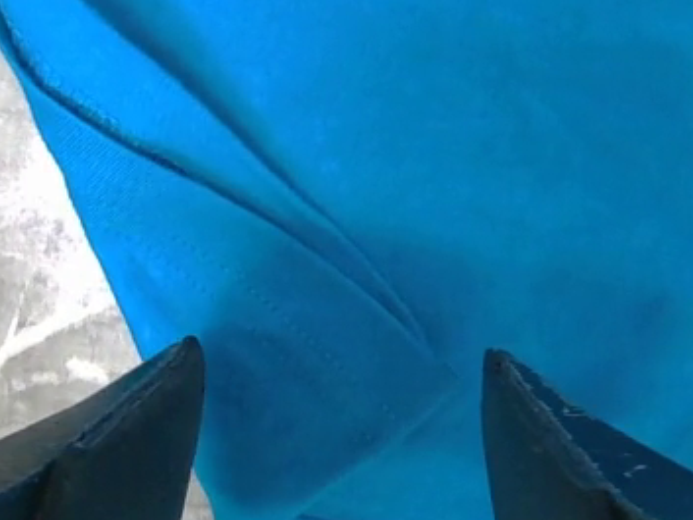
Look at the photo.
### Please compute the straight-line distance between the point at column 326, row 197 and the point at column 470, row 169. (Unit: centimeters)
~2.8 centimeters.

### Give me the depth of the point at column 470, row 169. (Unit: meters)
~0.149 meters.

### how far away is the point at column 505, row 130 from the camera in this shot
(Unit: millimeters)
~146 millimeters.

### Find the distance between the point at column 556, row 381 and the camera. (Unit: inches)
~6.4 inches.

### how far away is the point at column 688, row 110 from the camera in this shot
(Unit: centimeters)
~14.2 centimeters.

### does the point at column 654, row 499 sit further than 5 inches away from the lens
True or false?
False.

